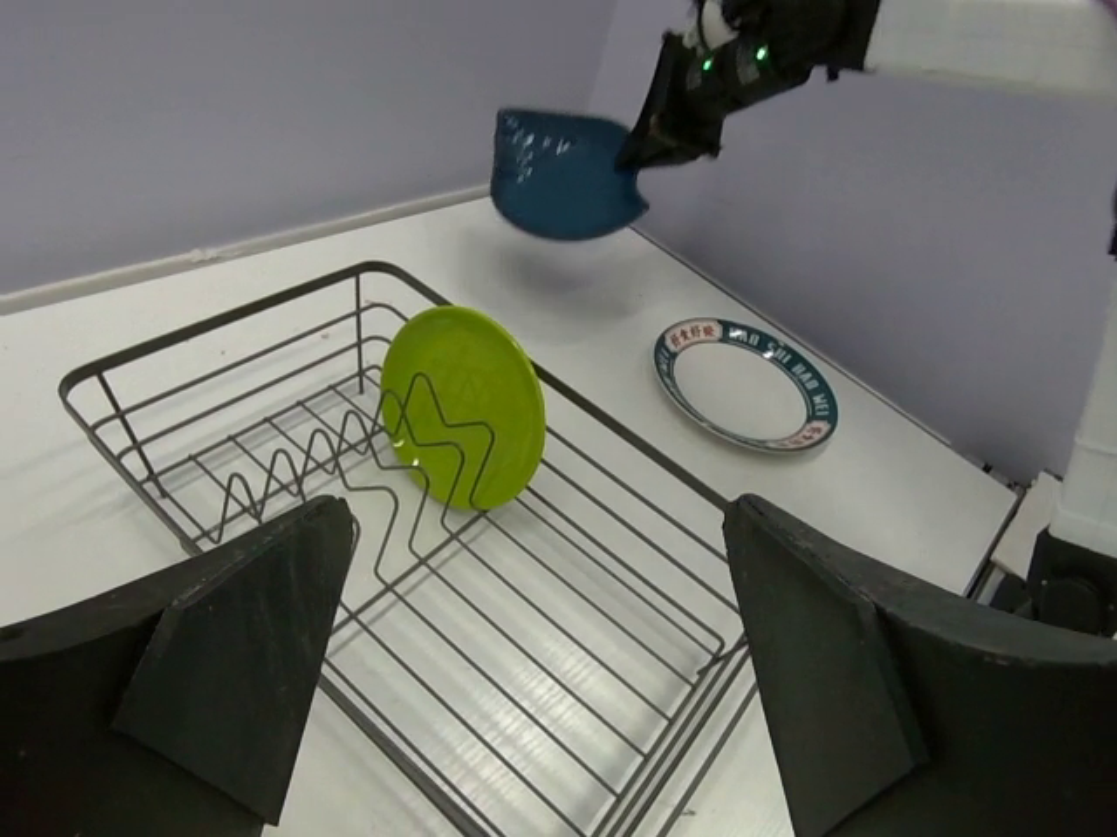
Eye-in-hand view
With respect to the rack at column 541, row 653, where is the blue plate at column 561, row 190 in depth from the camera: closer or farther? farther
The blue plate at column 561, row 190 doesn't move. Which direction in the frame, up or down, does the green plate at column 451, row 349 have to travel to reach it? up
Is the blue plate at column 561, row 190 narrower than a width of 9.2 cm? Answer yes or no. no
